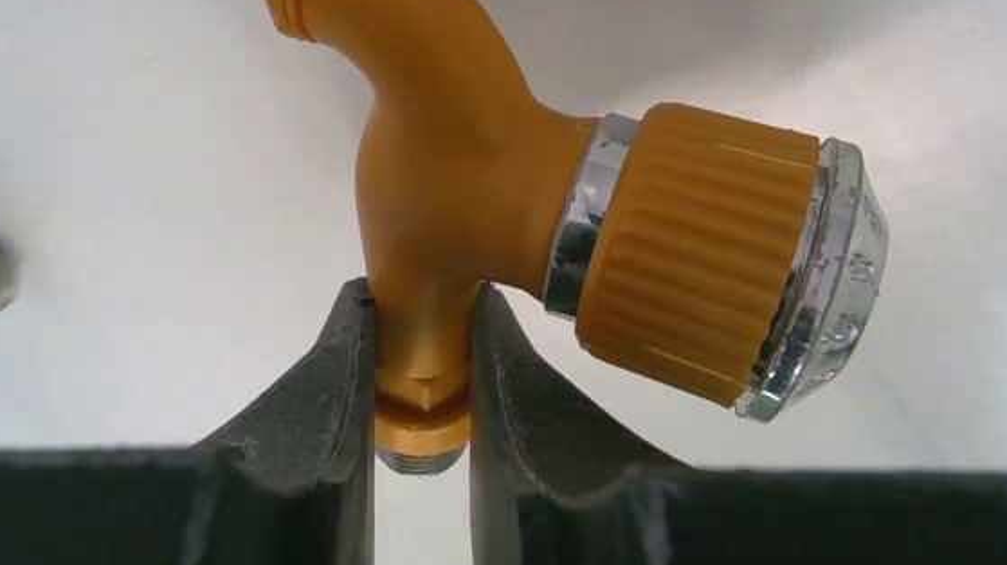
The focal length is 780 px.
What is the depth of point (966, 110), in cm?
12.2
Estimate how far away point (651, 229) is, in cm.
9.5
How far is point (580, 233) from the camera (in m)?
0.099
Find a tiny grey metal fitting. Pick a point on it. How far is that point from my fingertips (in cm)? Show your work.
Where the fingertips would meet: pixel (430, 299), depth ≈ 14.9 cm
Tiny grey metal fitting: pixel (577, 229), depth ≈ 9.9 cm
Forward = object depth - fingertip depth = 9.9 - 14.9 = -5.0 cm
Right of the fingertips ≈ 1.9 cm
Down from the fingertips ≈ -1.5 cm
Straight-line distance = sqrt(forward^2 + right^2 + down^2) = sqrt((-5.0)^2 + 1.9^2 + (-1.5)^2) = 5.6 cm
